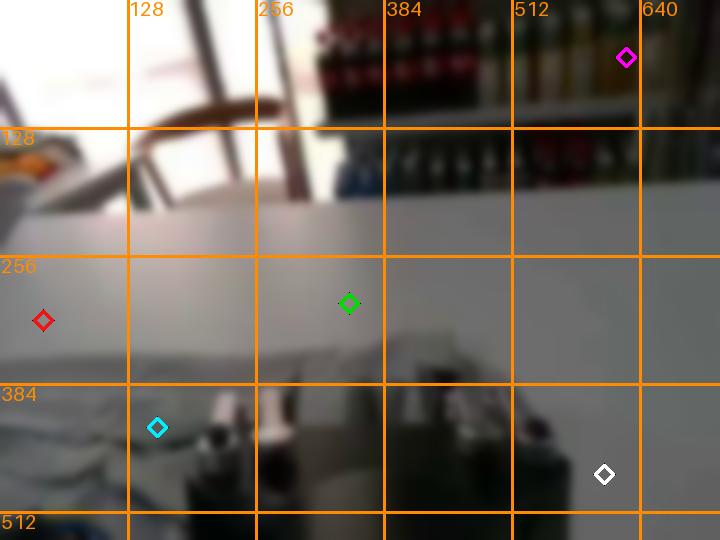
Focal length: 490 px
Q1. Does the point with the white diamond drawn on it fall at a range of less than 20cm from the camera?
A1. No

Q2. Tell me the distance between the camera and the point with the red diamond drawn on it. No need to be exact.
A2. 52cm

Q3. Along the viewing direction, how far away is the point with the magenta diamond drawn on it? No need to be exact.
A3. 116cm

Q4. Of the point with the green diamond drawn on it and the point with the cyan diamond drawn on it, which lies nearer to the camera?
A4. The point with the cyan diamond drawn on it

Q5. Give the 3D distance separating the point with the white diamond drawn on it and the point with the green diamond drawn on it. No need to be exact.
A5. 26cm

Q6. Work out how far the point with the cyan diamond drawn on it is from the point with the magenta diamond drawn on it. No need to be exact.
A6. 128cm

